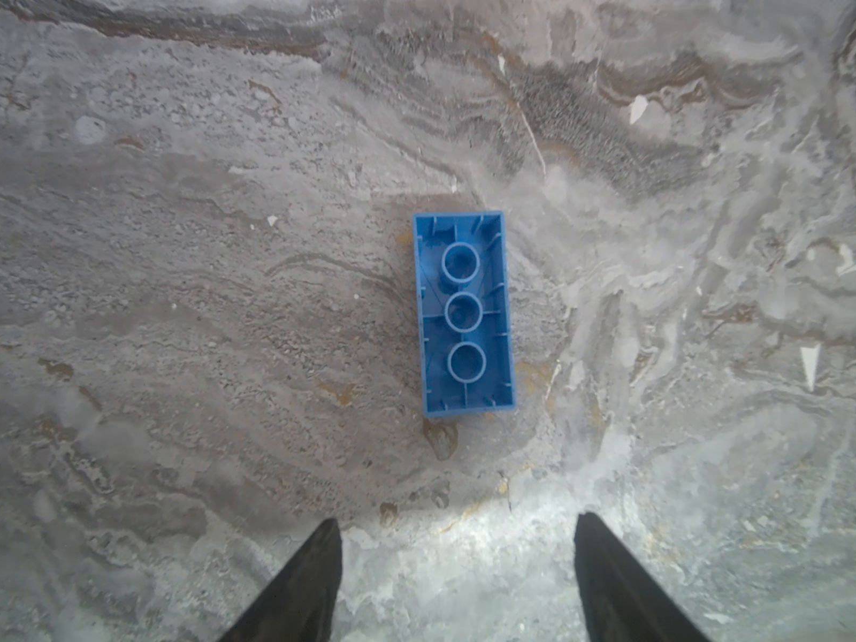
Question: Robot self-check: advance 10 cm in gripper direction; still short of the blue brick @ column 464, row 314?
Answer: no

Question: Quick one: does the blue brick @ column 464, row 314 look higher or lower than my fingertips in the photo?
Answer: higher

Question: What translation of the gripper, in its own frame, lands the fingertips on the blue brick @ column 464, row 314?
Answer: right: 0.2 cm / up: 3.4 cm / forward: 5.3 cm

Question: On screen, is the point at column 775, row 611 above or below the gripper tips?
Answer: below

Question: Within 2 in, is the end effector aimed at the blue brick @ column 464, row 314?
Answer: yes

